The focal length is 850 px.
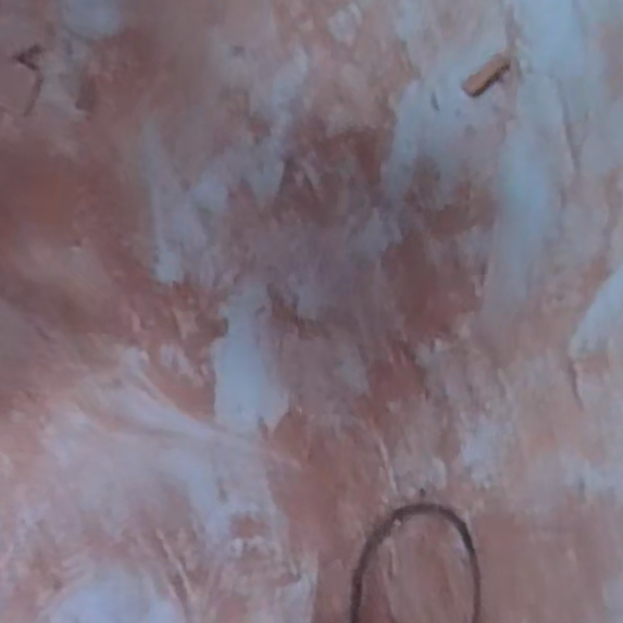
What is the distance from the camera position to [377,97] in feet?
3.46

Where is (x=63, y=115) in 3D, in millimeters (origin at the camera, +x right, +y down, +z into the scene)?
(-284, -224, 973)

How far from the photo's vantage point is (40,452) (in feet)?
3.09

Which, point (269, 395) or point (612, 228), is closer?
point (269, 395)

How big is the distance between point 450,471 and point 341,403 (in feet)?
0.52

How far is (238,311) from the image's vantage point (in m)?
1.00

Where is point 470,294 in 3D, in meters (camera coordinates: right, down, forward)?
(0.193, -0.021, 1.061)

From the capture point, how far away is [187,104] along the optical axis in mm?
1010

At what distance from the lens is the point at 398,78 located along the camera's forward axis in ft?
3.48

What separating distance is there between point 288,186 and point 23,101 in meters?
0.32

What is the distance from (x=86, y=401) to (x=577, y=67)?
0.73 metres

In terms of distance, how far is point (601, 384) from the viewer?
1084 millimetres

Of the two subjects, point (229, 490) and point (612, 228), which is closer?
point (229, 490)

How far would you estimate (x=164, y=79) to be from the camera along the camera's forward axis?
1.00 meters

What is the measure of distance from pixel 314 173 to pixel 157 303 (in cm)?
24.5

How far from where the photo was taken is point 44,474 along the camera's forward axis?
0.94 m

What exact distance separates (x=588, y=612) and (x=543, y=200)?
1.688 ft

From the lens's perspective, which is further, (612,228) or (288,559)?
(612,228)

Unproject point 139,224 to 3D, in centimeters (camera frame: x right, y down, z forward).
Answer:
(-20.1, -10.1, 99.2)

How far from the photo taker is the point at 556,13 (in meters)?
1.11

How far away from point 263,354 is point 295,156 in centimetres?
24.1
